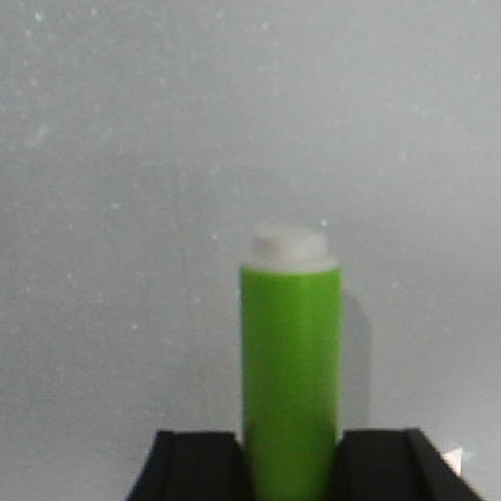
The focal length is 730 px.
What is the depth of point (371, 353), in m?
0.139
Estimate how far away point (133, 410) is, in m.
0.139
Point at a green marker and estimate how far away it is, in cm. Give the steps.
Position in the image: (290, 281)
Edges: (246, 447), (334, 447)
Apparent span = 334 - 246 = 88 px
Real span ≈ 1.3 cm
Distance from the camera = focal length × real span / apparent span = 730 × 1.3 / 88 = 10.8 cm
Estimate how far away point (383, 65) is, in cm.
13.2
